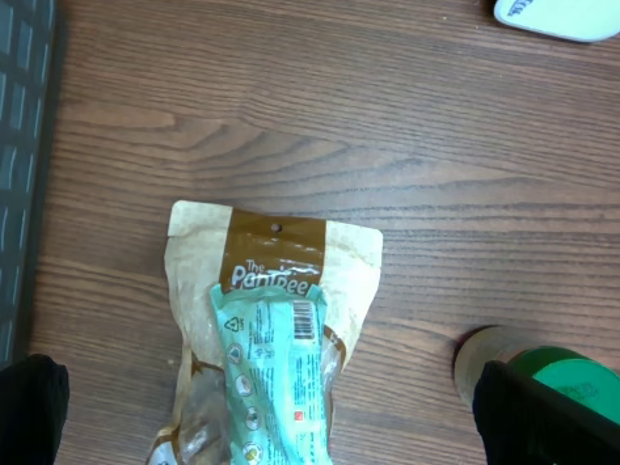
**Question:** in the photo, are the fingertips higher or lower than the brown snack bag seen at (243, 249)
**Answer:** Lower

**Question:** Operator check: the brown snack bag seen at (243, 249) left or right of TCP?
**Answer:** left

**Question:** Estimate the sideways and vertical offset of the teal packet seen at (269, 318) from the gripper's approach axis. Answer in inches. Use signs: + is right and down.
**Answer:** 0.1, 3.7

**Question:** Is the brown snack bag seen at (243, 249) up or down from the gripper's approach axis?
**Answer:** down

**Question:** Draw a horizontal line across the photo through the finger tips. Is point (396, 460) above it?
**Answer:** No

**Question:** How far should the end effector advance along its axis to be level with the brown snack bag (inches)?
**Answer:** 7.3

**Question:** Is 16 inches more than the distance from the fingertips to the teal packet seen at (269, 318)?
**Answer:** Yes

